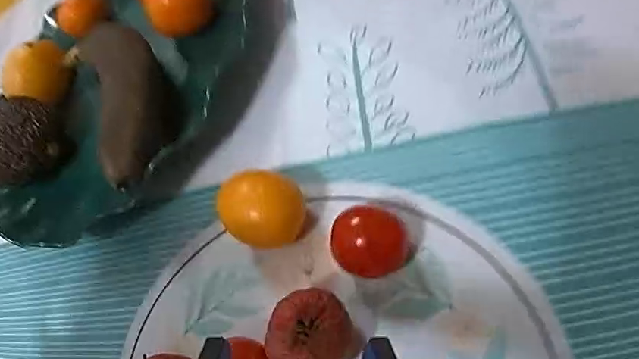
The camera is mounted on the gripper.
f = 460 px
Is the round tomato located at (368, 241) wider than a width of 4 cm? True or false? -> False.
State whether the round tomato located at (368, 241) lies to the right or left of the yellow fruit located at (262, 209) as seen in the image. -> Right.
